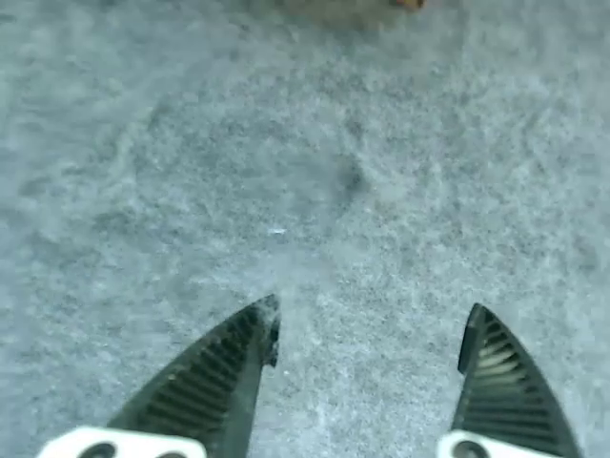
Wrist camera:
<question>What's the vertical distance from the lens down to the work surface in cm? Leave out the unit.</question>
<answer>17.8</answer>
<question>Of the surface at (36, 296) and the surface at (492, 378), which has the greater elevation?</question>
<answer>surface at (492, 378)</answer>
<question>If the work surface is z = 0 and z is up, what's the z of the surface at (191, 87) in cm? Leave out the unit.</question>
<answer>0.0</answer>
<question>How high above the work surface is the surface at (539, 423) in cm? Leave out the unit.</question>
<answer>9.7</answer>
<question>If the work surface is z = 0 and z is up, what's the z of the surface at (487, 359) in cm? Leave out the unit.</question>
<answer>7.9</answer>
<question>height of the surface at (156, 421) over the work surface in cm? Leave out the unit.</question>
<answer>9.4</answer>
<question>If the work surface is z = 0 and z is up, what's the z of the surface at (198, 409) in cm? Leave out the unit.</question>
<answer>8.8</answer>
